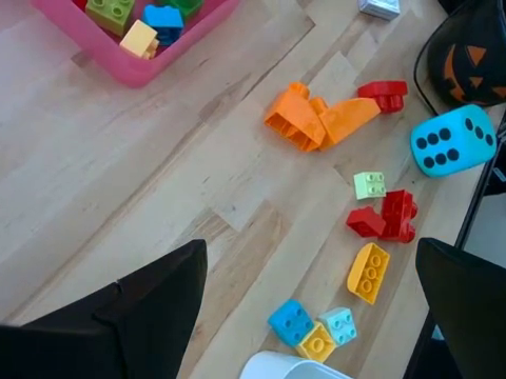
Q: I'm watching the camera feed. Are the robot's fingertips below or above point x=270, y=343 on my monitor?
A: above
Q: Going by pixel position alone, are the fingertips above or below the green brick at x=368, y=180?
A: below
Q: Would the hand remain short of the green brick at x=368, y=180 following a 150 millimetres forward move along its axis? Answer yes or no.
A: yes
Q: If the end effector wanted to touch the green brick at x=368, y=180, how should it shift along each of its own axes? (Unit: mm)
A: right: 93 millimetres / down: 73 millimetres / forward: 302 millimetres
